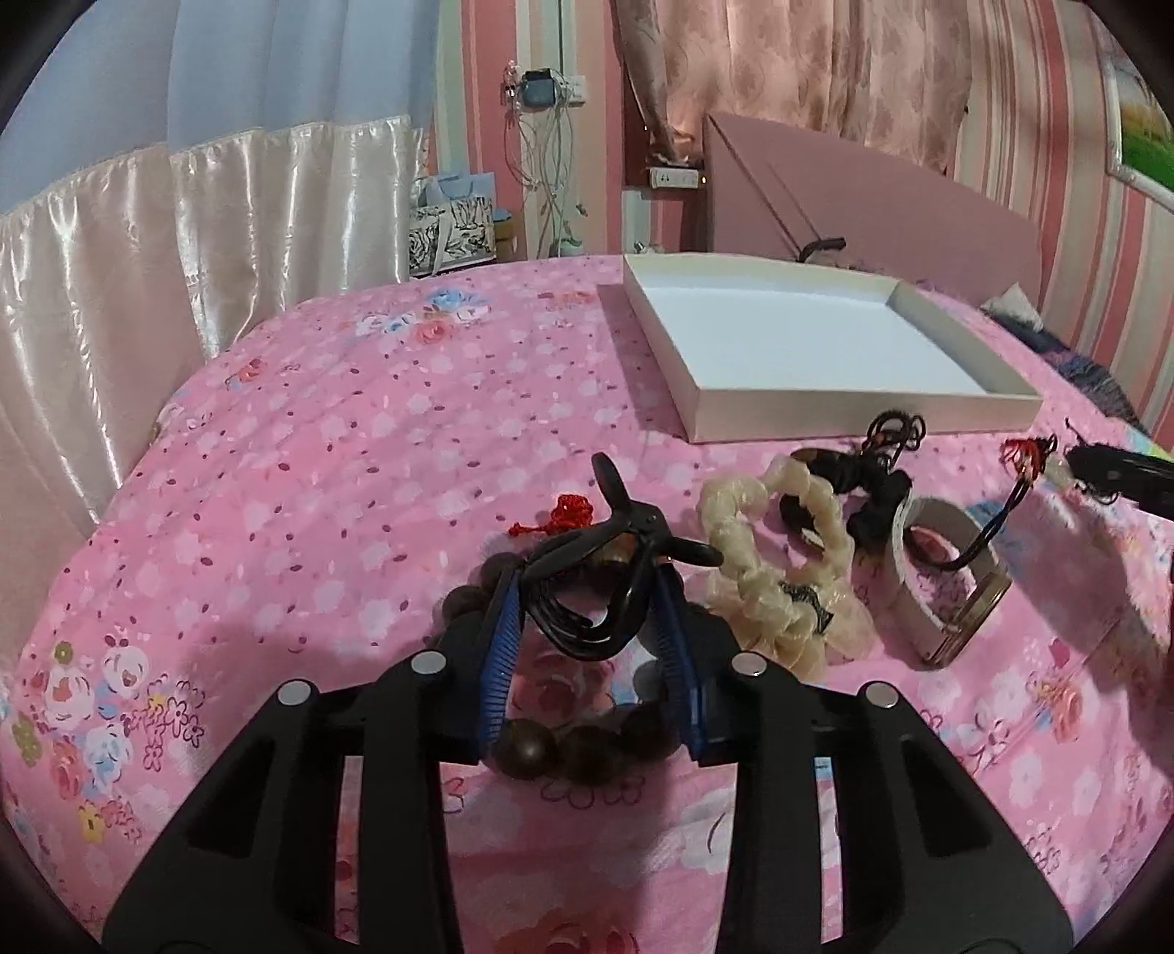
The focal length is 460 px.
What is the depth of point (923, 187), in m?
1.070
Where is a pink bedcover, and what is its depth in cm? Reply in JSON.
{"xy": [340, 468], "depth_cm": 21.1}
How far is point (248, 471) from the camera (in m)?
0.192
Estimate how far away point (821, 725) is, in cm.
6.0
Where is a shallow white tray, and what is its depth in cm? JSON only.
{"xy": [764, 349], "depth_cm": 31.1}
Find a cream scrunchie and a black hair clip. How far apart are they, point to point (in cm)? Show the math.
Cream scrunchie: at (772, 624), depth ~ 11.9 cm
Black hair clip: at (569, 551), depth ~ 11.9 cm
Offset in the image plane ~ 6.3 cm
Depth offset = 11.9 - 11.9 = 0.0 cm
Straight-line distance = sqrt(offset in the image plane**2 + depth offset**2) = sqrt(6.3**2 + 0.0**2) = 6.3 cm
